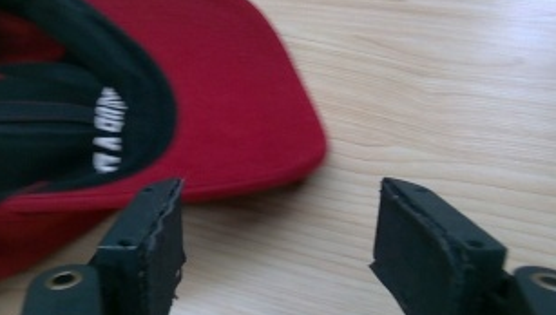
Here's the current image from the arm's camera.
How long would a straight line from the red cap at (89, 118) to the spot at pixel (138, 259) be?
Around 14.9 centimetres
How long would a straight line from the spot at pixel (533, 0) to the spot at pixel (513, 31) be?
Around 4.7 centimetres
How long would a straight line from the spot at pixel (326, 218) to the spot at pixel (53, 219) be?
Around 11.4 centimetres
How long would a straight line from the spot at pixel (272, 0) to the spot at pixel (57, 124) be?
Around 18.9 centimetres
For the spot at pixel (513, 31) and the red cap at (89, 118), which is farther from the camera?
The spot at pixel (513, 31)
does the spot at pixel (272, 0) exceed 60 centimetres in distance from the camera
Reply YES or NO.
NO
